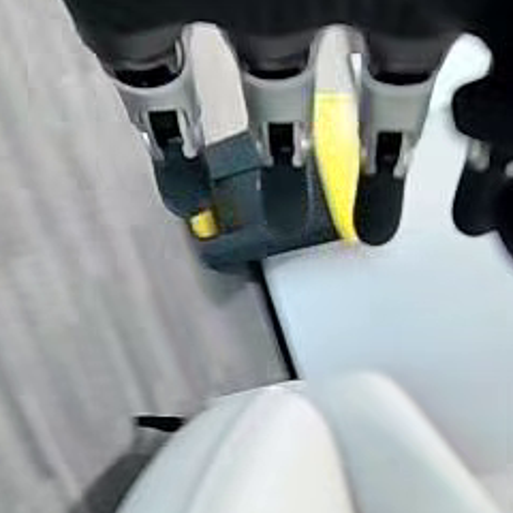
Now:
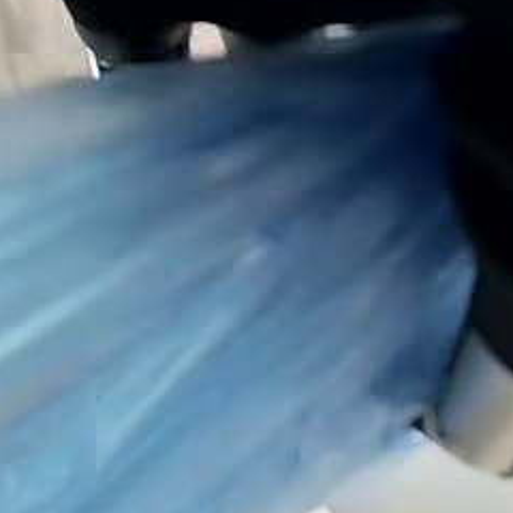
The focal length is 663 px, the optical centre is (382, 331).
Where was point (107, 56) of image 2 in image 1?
on the gripper
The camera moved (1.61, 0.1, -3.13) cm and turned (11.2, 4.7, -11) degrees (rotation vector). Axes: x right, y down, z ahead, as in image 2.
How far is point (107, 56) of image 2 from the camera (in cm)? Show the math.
Match in image 1: it moves with the camera, so can't triangulate
Depth ≈ 10.3 cm
